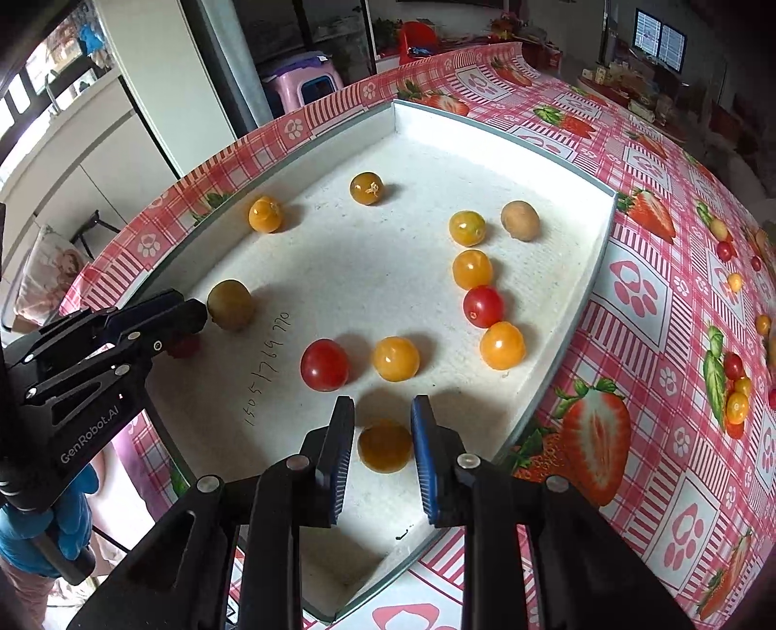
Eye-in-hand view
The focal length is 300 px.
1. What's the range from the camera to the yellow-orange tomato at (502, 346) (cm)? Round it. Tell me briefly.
Depth: 12 cm.
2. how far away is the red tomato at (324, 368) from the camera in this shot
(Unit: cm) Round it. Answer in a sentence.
The camera is 13 cm from the red tomato at (324, 368).
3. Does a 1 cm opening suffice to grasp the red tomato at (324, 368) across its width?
no
